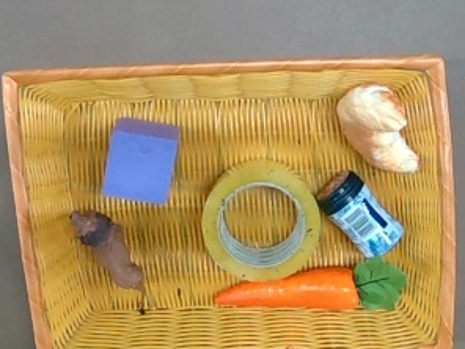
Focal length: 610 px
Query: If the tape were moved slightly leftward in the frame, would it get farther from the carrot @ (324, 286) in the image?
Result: yes
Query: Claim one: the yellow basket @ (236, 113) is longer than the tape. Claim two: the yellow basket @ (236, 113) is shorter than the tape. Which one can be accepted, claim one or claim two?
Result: claim one
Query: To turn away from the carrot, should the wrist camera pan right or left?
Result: left
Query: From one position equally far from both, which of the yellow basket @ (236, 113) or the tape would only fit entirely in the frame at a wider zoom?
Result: the yellow basket
